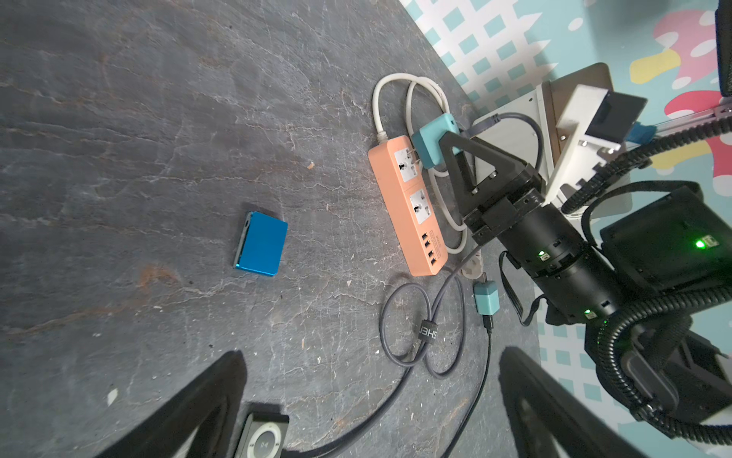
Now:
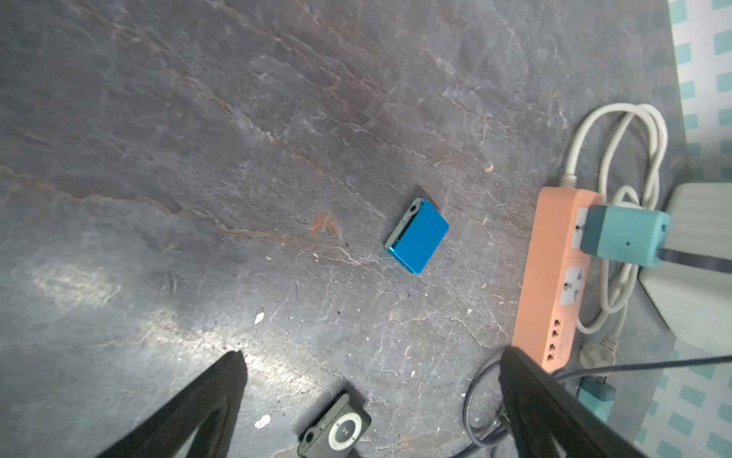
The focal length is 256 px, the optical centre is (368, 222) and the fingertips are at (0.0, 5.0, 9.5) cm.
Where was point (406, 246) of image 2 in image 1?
[251, 257]
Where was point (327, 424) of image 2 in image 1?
[241, 452]
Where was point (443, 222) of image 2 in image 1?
[280, 222]
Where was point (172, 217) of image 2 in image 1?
out of view
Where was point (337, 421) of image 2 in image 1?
[249, 442]
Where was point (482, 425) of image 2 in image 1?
[406, 351]
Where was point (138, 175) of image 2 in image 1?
out of view
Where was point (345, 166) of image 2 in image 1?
[154, 215]
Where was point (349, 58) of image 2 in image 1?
[114, 122]
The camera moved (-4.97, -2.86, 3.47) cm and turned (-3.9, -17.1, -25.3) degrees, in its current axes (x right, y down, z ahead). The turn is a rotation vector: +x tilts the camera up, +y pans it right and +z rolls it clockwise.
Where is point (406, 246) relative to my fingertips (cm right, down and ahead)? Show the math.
Match in image 1: (251, 257)
Lens distortion: small
With the camera's turn undone = (251, 257) rotated by (3.9, 17.1, 25.3) degrees = (333, 205)
Parallax in x = 333 − 406 = -73 px
Pixels from centre = 333 − 368 = -35 px
Depth = (focal length × move right − pixels from centre × move ahead) ÷ parallax = (256 × (-4.97) − (-35) × 3.47) ÷ (-73) = (-1272.32 − (-121.45)) ÷ (-73) = -1150.87 ÷ (-73) = 15.8 cm
Right of the camera = (x − centre x) × depth ÷ focal length = (406 − 368) × 15.8 ÷ 256 = 2.3 cm
Down from the camera = (y − centre y) × depth ÷ focal length = (246 − 222) × 15.8 ÷ 256 = 1.5 cm
From the fingertips = (right, down, depth) − fingertips = (2.3, 1.5, 15.8) − (0.0, 5.0, 9.5) = (2.3, -3.5, 6.3) cm
Between the fingers? no
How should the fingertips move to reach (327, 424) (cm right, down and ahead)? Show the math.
Match in image 1: (241, 452)
Lens distortion: small
With the camera's turn undone = (241, 452) rotated by (3.9, 17.1, 25.3) degrees = (262, 349)
Parallax in y = 349 − 424 = -75 px
Pixels from centre = 349 − 222 = 127 px
Depth = (focal length × move down − pixels from centre × move ahead) ÷ parallax = (256 × (-2.86) − 127 × 3.47) ÷ (-75) = (-732.16 − 440.69) ÷ (-75) = -1172.85 ÷ (-75) = 15.6 cm
Right of the camera ≈ -2.5 cm
Down from the camera ≈ 11.6 cm
From the fingertips = (right, down, depth) − fingertips = (-2.5, 11.6, 15.6) − (0.0, 5.0, 9.5) = (-2.5, 6.6, 6.1) cm
Between the fingers? no
